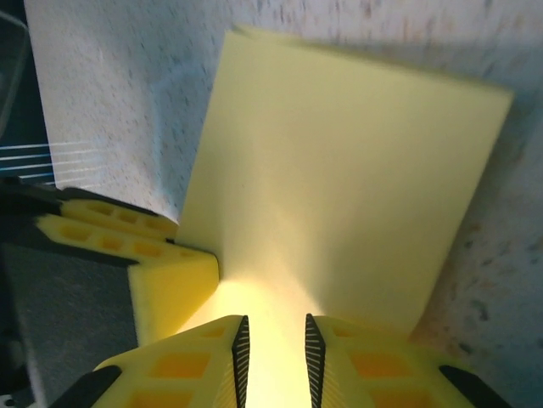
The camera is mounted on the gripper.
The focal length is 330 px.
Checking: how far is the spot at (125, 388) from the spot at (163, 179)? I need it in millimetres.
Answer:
Just about 147 mm.
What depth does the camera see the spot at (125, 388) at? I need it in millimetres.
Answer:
I'd estimate 56 mm.
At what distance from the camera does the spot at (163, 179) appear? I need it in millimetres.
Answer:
I'd estimate 190 mm.
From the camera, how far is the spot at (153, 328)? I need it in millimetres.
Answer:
108 mm from the camera.
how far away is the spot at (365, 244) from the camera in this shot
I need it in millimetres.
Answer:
Estimated at 86 mm.
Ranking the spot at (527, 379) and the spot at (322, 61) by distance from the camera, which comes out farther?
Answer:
The more distant is the spot at (322, 61).
